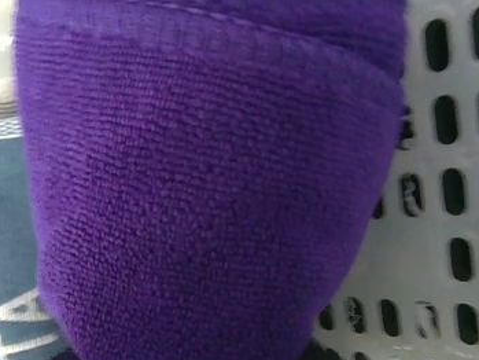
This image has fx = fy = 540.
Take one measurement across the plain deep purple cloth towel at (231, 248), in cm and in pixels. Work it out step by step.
Physical size ≈ 5.4 cm
Endpoints: (40, 248), (356, 248)
Size in the image = 356 - 40 = 316 px
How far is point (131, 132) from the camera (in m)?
0.078
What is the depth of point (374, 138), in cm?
8.5
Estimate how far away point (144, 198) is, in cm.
8.1
